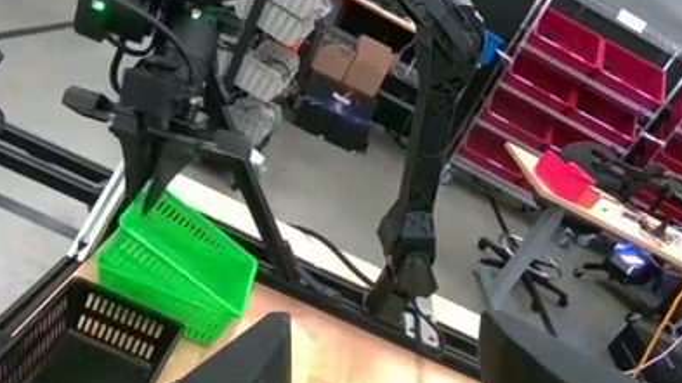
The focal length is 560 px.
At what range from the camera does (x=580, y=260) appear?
13.106 ft

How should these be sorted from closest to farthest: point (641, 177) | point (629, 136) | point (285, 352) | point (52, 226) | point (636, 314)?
point (285, 352), point (52, 226), point (641, 177), point (636, 314), point (629, 136)

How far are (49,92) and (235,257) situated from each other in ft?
8.18

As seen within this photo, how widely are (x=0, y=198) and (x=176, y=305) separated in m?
1.71

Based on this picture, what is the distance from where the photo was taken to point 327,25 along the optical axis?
3.67 metres

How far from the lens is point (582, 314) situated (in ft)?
10.74

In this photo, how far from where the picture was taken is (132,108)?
52.6 centimetres

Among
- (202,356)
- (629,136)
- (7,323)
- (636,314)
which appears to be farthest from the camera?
(629,136)

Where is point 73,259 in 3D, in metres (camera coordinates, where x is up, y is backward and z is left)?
(-0.072, -0.582, 0.282)

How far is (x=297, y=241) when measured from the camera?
0.83 m

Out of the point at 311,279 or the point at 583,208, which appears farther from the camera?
the point at 583,208

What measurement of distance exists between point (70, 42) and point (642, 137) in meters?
3.83

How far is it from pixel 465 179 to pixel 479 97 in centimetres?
62.0

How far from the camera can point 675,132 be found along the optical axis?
4104mm

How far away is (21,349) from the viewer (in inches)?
16.43

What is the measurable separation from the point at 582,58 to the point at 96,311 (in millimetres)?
4093

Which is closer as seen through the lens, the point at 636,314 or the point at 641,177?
the point at 641,177

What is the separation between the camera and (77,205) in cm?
205.0

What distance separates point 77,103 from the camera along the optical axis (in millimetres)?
550

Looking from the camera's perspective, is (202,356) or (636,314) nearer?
(202,356)

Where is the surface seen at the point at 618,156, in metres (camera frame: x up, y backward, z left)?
(0.193, -3.264, -1.587)

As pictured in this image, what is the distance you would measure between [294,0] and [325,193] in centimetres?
107.8

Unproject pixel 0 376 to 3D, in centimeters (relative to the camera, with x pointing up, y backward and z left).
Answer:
(-13.5, -39.3, 24.9)
